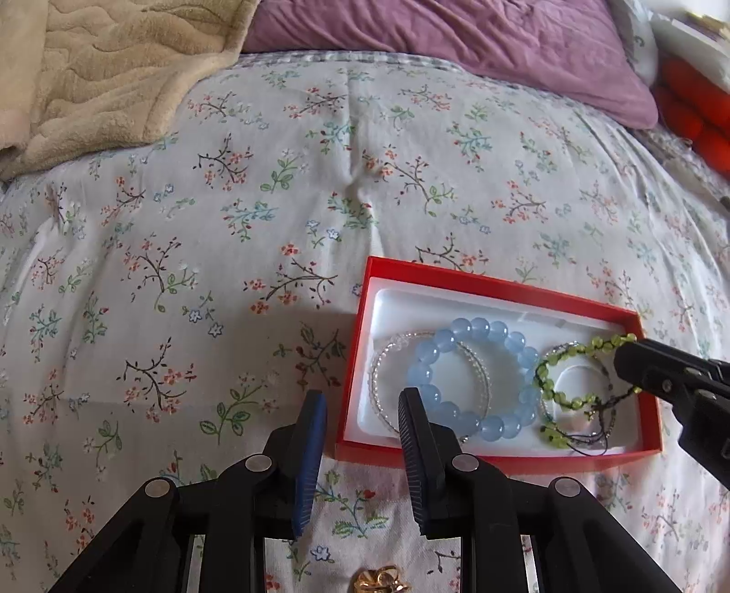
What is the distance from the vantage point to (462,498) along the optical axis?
0.066m

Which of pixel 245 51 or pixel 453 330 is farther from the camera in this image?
pixel 245 51

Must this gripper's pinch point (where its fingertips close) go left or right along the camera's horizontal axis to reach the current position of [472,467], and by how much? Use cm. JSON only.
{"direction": "right", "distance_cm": 2.6}

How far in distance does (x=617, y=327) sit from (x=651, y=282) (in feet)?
0.490

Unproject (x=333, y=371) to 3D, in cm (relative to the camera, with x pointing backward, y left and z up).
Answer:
(-19.1, 1.9, -3.7)

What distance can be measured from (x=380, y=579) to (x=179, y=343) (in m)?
0.181

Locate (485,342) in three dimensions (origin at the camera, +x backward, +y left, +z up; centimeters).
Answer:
(-17.0, -6.4, -1.9)

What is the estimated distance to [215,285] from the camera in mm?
209

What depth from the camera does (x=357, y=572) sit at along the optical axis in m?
0.131

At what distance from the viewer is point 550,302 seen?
17.3cm

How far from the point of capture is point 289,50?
408mm

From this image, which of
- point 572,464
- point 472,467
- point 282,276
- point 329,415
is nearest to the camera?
point 472,467

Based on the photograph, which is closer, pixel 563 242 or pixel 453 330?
pixel 453 330

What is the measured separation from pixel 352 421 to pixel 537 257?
0.207 meters

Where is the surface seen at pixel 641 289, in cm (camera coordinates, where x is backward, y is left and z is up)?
(-24.2, -26.6, 1.6)

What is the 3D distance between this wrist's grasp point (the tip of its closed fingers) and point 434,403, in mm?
39

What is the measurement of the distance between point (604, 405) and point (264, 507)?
7.38 inches

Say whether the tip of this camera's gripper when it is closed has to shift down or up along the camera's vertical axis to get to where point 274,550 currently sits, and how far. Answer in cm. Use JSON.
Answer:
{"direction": "down", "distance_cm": 8.9}

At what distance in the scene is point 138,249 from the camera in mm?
224

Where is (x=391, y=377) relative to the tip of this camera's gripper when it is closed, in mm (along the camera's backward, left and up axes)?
(-24, -12, 2)

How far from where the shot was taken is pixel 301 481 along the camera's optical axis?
72 mm

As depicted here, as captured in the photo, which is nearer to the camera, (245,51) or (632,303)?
(632,303)

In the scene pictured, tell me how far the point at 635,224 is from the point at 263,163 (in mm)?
402

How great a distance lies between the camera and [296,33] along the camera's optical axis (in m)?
0.383

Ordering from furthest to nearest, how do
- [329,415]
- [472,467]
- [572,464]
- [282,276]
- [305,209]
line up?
[305,209] > [282,276] > [329,415] > [572,464] > [472,467]

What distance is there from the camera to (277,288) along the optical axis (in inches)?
8.34
